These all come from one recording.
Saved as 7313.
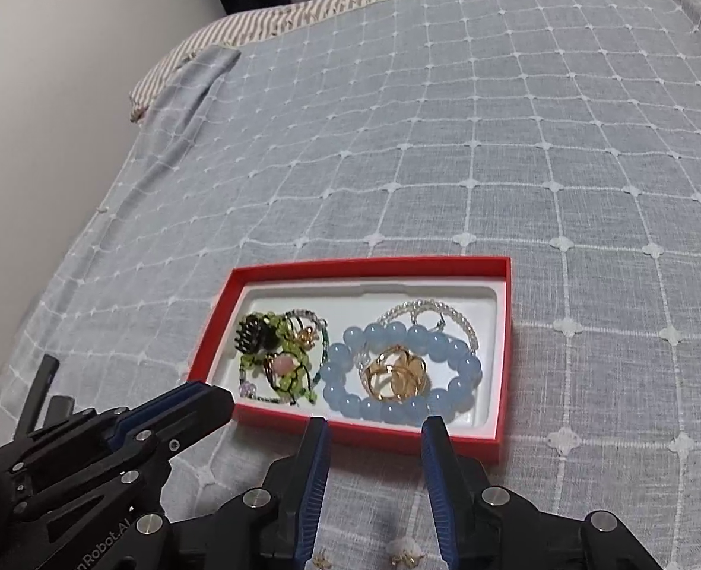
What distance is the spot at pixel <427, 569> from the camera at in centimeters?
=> roughly 14 centimetres
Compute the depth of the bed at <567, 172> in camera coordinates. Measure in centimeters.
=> roughly 27 centimetres
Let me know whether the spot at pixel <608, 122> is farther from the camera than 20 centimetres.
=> yes
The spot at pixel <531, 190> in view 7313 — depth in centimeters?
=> roughly 27 centimetres
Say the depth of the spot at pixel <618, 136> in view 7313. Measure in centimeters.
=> roughly 28 centimetres
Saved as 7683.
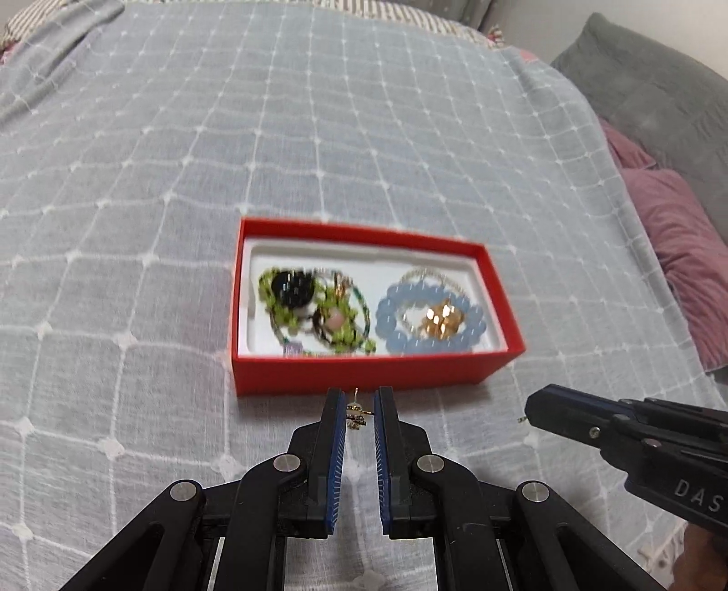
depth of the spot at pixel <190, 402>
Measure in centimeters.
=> roughly 17 centimetres
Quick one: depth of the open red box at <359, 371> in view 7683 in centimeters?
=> roughly 18 centimetres
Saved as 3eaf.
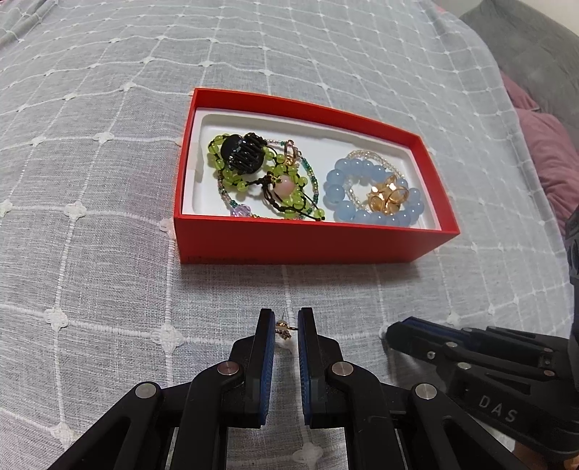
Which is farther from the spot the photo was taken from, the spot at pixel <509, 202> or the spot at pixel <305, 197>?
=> the spot at pixel <509, 202>
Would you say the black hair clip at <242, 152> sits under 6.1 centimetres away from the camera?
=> no
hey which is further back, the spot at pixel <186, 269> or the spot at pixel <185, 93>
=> the spot at pixel <185, 93>
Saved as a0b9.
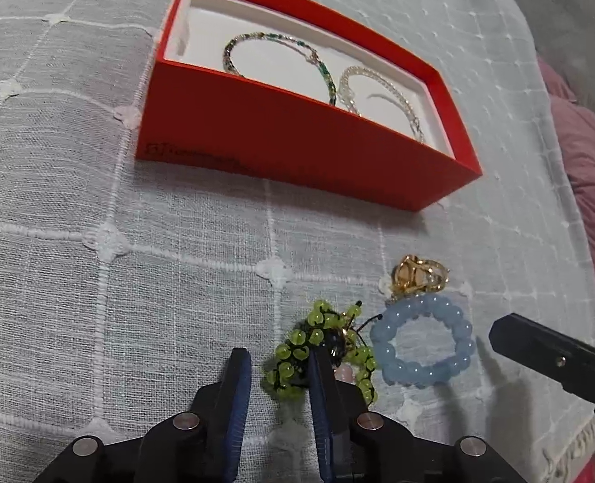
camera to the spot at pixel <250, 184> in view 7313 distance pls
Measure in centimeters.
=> roughly 46 centimetres
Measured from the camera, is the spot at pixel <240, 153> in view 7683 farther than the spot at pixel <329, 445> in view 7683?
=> yes
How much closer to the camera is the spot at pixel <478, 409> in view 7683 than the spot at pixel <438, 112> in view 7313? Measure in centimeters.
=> 19 centimetres
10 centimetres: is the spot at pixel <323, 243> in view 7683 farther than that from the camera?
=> yes
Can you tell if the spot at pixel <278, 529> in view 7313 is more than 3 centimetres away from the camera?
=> yes
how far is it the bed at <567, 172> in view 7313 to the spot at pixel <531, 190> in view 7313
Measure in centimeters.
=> roughly 5 centimetres
